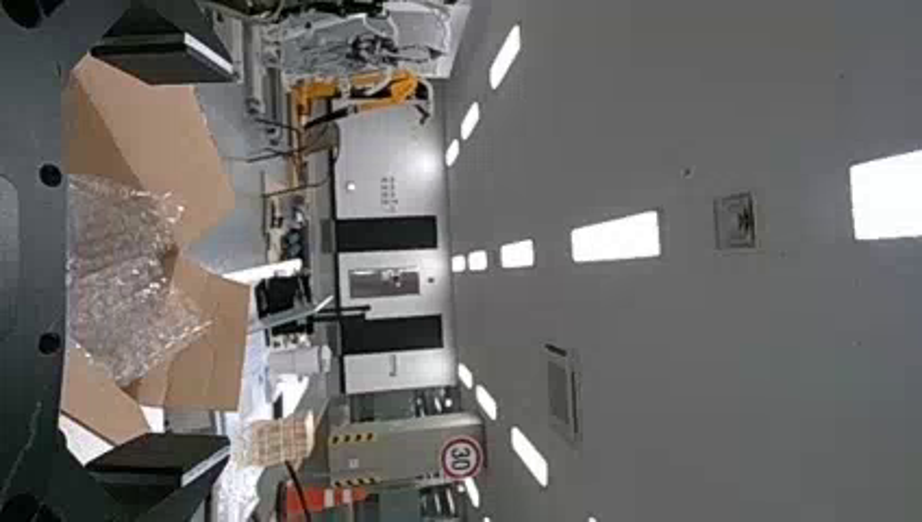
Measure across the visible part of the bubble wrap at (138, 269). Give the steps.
Actual size ≈ 13.4 cm
Opposite edges: (138, 192), (138, 377)
Apparent size = 377 - 192 = 185 px
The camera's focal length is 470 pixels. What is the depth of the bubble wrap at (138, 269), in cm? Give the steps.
Depth = focal length * actual size / apparent size = 470 * 13.4 / 185 = 34.0 cm
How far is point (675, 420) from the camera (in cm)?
271.7
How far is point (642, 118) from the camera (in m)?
2.907
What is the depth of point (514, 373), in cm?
607.4
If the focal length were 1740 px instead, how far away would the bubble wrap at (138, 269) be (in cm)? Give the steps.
Depth = focal length * actual size / apparent size = 1740 * 13.4 / 185 = 126.0 cm
